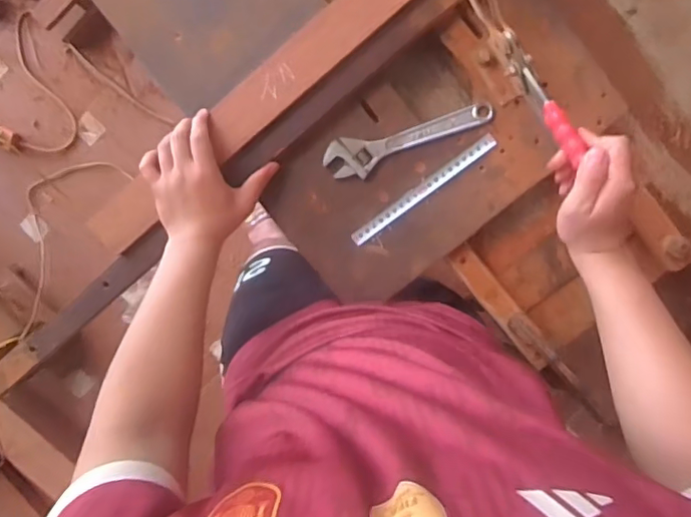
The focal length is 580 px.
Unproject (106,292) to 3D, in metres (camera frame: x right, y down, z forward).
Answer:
(-0.284, 0.040, 0.681)

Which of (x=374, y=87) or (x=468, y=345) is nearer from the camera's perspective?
(x=468, y=345)

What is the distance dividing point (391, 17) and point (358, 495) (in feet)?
1.628

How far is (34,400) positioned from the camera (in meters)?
1.600

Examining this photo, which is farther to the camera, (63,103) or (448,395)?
(63,103)

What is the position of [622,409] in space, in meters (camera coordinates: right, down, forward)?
(0.251, 0.137, 0.533)

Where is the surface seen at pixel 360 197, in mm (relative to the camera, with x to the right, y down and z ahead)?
(18, -72, 685)

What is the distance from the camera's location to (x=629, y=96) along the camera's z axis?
0.720 metres

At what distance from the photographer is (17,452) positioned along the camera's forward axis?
156.0cm

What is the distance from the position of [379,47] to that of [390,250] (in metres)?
0.233

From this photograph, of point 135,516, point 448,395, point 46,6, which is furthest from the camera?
point 46,6

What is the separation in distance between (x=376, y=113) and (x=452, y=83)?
0.114 meters

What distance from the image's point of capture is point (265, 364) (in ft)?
2.042

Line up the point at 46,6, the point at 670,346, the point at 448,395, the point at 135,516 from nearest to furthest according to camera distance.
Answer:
1. the point at 135,516
2. the point at 448,395
3. the point at 670,346
4. the point at 46,6

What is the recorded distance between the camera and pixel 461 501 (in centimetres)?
31.5

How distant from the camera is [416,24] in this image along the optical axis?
636mm

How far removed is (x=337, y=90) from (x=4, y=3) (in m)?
1.334

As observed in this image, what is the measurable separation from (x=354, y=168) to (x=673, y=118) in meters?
0.398

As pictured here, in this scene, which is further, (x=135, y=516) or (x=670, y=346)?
(x=670, y=346)

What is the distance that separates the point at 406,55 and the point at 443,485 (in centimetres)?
54.0

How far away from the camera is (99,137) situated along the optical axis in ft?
5.115

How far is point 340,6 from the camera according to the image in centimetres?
62.5

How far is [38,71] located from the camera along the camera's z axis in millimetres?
1549
